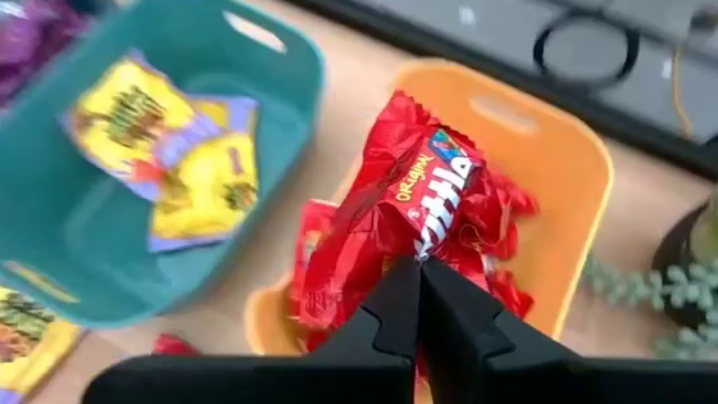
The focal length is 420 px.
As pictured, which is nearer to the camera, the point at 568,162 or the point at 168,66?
the point at 568,162

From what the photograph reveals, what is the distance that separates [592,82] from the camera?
4.196ft

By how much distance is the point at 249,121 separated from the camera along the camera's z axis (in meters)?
0.323

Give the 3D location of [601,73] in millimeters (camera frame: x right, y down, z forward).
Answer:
(794, -418, 1306)

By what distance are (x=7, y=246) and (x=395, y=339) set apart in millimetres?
270

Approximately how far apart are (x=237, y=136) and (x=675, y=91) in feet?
5.191

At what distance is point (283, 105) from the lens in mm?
330

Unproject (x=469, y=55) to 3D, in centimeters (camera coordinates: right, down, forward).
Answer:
(9.3, -12.2, 33.9)

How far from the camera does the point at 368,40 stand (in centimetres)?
36.3

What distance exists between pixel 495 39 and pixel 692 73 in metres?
0.690

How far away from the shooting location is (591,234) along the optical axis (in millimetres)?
217

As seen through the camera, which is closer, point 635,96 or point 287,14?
point 287,14

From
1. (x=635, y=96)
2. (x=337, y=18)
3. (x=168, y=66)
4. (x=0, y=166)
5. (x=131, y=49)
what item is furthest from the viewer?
(x=635, y=96)

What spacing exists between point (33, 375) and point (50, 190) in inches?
4.54

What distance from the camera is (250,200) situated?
299 mm

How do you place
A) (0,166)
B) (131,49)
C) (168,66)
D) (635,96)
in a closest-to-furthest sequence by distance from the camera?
(0,166) → (131,49) → (168,66) → (635,96)

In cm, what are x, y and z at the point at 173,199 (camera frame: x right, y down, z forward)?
(-12.7, -0.2, 29.1)

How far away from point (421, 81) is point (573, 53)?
133.7 centimetres

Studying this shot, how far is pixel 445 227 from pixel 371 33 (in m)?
0.297

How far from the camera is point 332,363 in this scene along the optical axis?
0.115ft

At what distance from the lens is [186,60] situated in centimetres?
32.3

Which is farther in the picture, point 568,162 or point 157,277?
point 157,277

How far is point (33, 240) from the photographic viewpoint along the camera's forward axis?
0.266 meters
